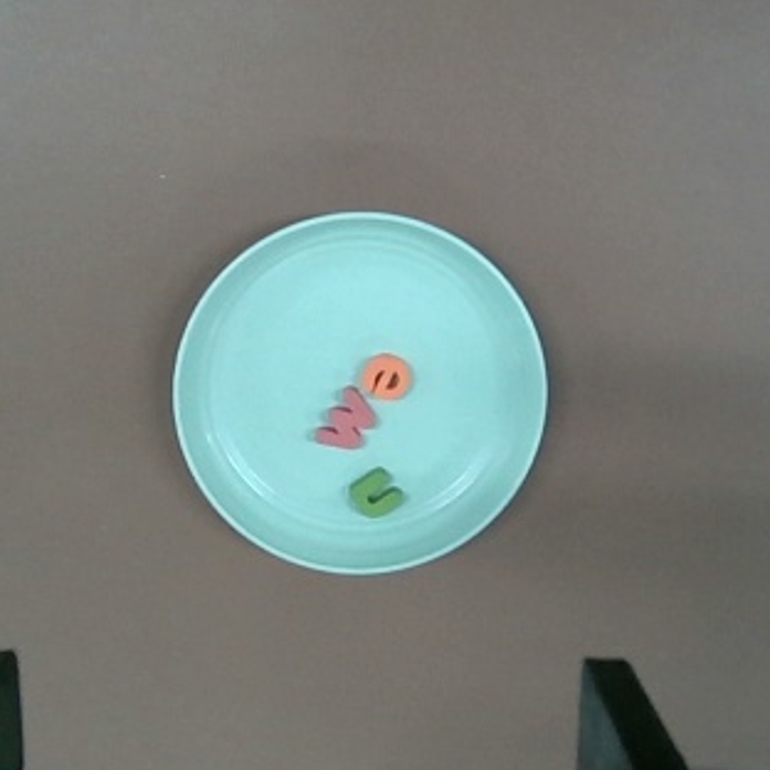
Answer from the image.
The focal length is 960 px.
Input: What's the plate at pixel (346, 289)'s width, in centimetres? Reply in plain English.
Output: The estimated width of the plate at pixel (346, 289) is 20.0 cm.
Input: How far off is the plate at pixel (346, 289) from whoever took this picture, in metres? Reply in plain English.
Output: The camera is separated from the plate at pixel (346, 289) by 0.515 m.
